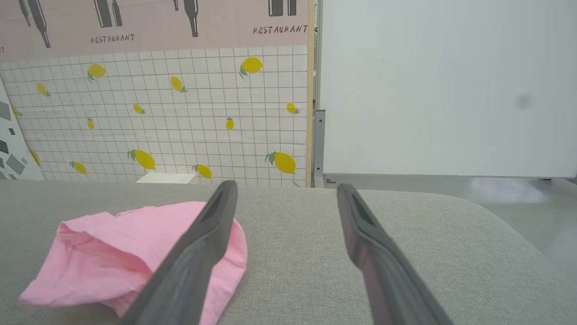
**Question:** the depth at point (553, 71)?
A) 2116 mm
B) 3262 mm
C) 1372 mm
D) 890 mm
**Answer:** D

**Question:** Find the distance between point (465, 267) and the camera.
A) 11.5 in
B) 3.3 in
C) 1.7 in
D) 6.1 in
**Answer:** A

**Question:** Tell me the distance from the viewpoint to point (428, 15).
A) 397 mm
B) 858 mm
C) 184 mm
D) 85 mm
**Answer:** B

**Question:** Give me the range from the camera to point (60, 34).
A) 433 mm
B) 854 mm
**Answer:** B

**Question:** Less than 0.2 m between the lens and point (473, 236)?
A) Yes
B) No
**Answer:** B

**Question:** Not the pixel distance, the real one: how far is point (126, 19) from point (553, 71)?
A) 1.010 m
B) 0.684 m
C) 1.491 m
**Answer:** C

